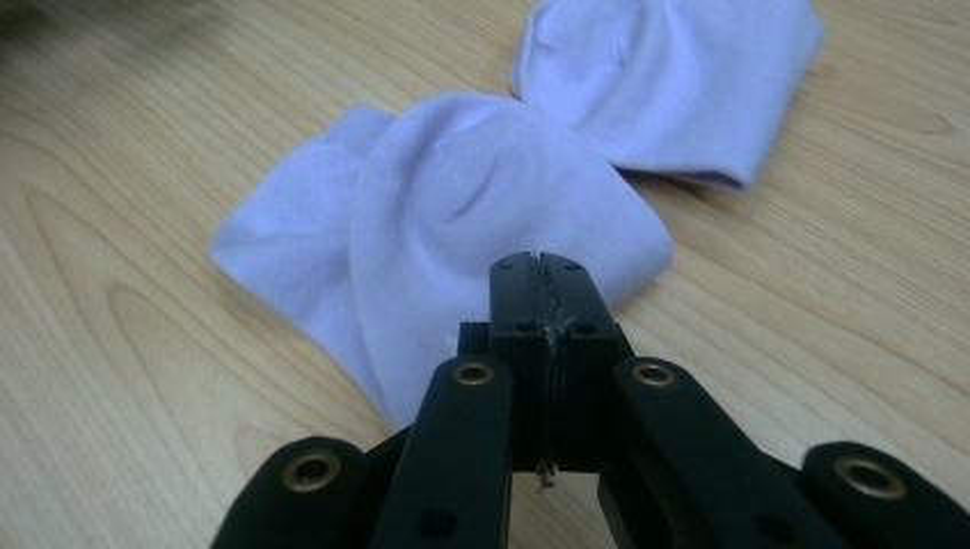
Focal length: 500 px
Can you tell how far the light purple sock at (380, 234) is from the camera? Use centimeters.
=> 13.1
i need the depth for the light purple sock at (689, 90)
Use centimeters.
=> 15.2
